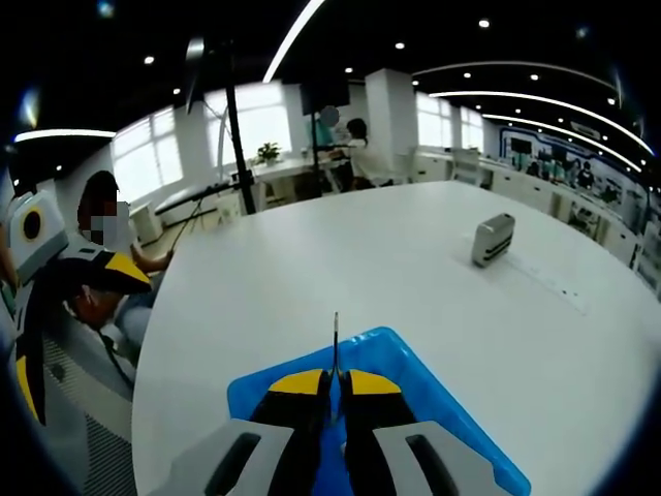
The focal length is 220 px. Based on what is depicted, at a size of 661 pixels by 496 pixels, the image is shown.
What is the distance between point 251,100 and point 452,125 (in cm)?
499.6

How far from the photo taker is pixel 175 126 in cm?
265.1

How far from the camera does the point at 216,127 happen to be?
3.035m

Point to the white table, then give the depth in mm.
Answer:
(311, 280), 301 mm

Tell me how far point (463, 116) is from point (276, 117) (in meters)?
5.027

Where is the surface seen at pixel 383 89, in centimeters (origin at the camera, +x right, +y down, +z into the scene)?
(88.4, -307.7, 283.6)

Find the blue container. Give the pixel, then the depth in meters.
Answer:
[412, 377], 0.123 meters

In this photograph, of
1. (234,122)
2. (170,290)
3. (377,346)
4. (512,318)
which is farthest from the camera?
(234,122)

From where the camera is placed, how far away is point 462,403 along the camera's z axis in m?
0.130

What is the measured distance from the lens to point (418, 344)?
0.192m

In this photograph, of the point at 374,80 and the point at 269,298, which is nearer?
the point at 269,298

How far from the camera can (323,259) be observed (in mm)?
346

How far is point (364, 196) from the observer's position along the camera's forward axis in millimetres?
664

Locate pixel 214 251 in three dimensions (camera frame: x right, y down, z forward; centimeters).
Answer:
(-25.5, -2.9, 41.9)

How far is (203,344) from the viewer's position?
8.15 inches

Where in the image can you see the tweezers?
(336,350)

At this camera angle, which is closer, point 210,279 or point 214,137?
point 210,279

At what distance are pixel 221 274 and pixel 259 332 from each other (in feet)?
0.539

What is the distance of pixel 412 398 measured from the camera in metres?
0.123

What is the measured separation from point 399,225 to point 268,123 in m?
4.178
